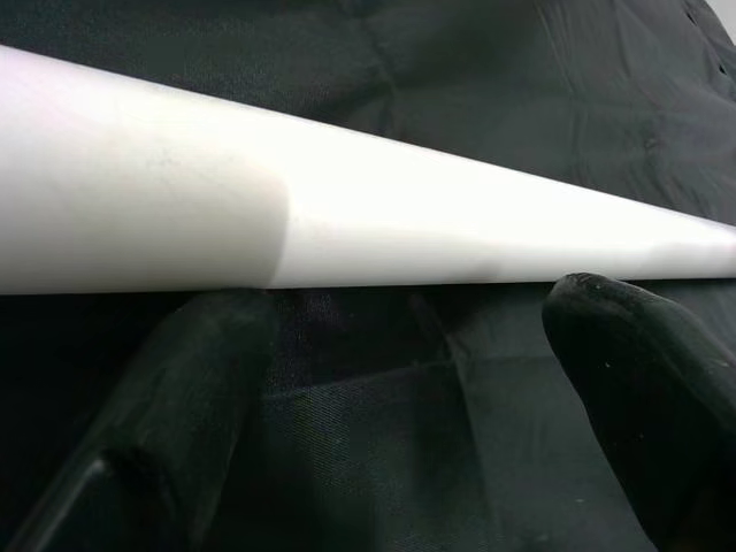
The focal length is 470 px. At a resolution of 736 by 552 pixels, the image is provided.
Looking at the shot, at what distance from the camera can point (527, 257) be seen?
0.127 meters

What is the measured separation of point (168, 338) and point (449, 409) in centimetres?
8.2

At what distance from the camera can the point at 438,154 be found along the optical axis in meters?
0.118

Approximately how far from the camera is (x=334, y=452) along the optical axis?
107mm

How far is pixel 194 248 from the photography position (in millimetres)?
78

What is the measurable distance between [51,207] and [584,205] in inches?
5.18

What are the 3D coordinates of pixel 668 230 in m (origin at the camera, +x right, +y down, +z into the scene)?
(0.108, -0.016, 0.170)

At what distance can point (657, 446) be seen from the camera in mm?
64

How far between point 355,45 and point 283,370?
0.338 ft

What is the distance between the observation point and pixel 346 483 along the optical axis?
0.349 ft

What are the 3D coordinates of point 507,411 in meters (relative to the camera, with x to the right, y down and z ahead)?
(0.039, 0.040, 0.136)

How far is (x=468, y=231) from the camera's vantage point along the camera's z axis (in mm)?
114

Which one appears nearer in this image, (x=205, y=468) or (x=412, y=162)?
(x=205, y=468)

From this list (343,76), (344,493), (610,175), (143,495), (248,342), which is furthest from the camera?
(610,175)

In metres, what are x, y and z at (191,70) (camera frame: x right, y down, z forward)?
(-0.043, -0.048, 0.110)

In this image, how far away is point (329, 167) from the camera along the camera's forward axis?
0.307 feet

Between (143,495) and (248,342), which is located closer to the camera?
(143,495)

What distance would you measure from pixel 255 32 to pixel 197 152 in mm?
64

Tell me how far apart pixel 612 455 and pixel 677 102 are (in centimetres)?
31.4

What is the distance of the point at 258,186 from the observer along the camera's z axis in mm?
83

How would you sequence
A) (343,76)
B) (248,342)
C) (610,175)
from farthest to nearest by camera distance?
(610,175) > (343,76) > (248,342)

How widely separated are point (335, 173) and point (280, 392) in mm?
50

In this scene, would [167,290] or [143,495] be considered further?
[167,290]
